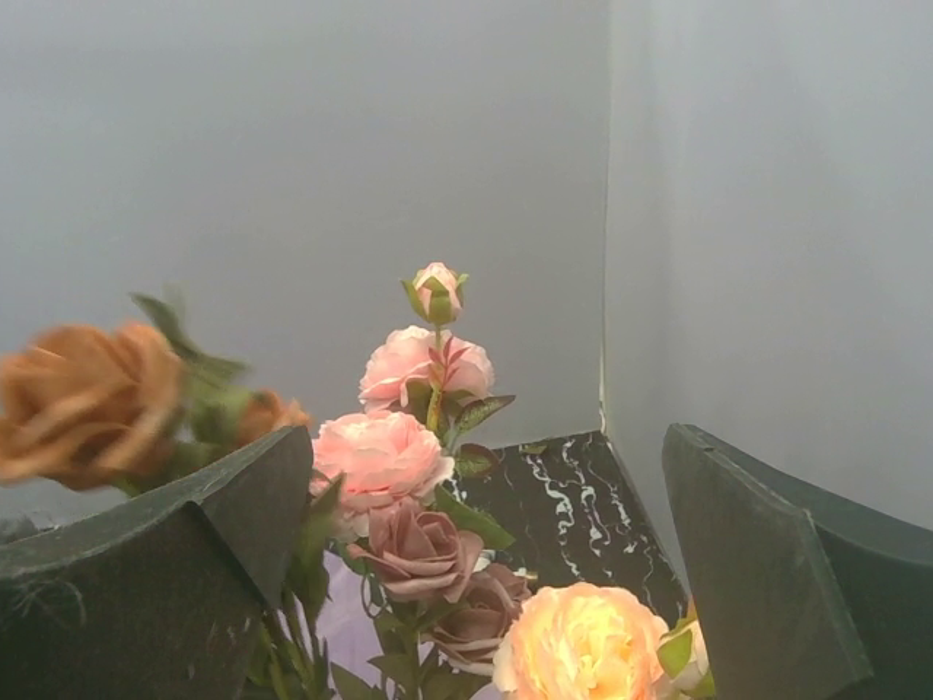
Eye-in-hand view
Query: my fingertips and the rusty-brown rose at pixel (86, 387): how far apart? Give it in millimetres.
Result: 97
